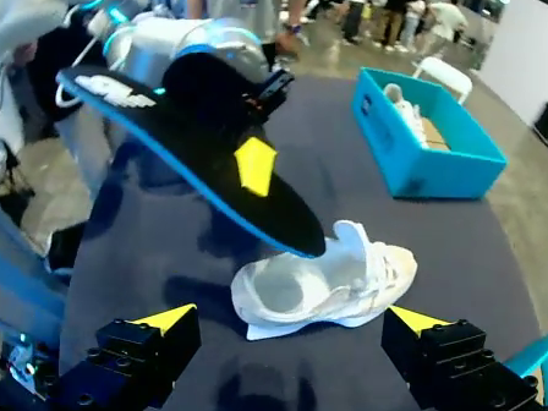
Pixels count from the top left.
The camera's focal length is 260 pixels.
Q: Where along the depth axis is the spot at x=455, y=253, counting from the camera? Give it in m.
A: 0.426 m
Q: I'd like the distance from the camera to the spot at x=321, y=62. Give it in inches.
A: 115.6 in
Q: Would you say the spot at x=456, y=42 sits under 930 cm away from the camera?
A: yes
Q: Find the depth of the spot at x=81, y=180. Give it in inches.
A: 59.0 in
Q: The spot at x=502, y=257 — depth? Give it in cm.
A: 42.0 cm
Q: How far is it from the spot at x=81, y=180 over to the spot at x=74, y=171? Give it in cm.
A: 18.5 cm
